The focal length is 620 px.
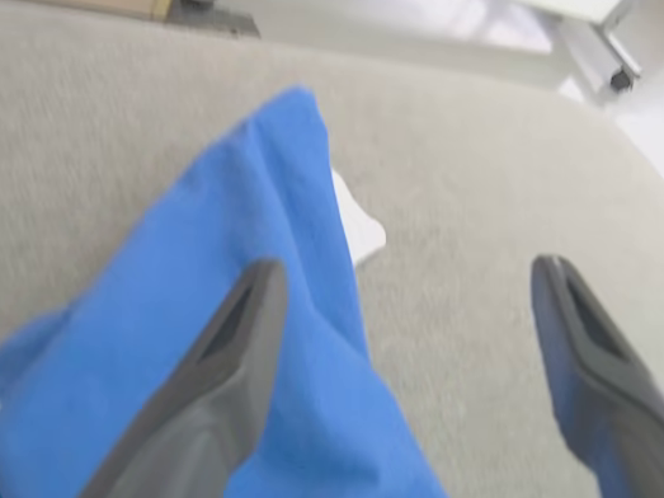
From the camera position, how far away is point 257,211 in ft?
0.74

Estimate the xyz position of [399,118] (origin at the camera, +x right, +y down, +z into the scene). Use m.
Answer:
(0.045, -0.088, 0.405)

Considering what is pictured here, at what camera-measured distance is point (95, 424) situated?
167 mm

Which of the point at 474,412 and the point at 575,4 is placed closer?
the point at 474,412

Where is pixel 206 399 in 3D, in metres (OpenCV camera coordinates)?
(-0.016, 0.019, 0.079)

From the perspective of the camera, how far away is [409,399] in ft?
0.89

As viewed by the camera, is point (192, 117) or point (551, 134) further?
point (551, 134)

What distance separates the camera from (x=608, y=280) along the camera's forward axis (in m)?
0.41

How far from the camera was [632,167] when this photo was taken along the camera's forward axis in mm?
554

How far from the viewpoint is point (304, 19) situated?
108.4cm

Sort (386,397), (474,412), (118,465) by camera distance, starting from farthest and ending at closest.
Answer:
1. (474,412)
2. (386,397)
3. (118,465)

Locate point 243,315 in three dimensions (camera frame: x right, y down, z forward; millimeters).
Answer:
(-13, 10, 95)

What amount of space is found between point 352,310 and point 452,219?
138mm

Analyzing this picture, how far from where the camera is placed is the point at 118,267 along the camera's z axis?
0.631ft

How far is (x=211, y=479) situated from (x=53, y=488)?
97 mm

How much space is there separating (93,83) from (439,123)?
0.746ft

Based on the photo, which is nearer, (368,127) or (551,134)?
(368,127)

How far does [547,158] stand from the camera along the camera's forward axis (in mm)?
473

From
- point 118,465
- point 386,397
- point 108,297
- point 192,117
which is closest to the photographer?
point 118,465

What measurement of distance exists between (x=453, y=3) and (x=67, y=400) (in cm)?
142.6

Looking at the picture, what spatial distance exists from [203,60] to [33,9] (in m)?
0.09

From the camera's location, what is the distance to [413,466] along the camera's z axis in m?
0.20

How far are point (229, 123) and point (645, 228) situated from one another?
0.36 meters
